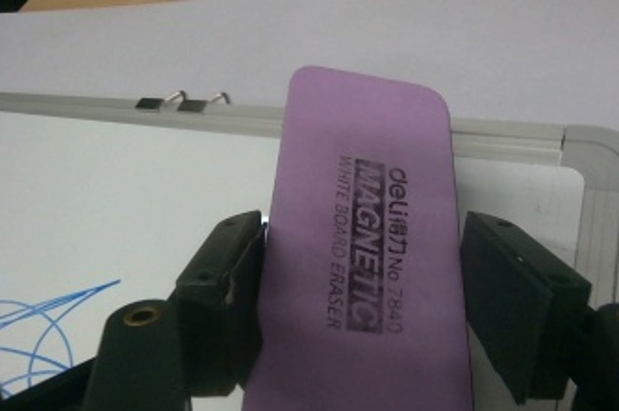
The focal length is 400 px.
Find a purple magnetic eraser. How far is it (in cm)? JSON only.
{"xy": [358, 380], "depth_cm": 7.6}
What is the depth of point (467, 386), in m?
0.077
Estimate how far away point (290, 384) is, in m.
0.076
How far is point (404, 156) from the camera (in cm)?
9.4
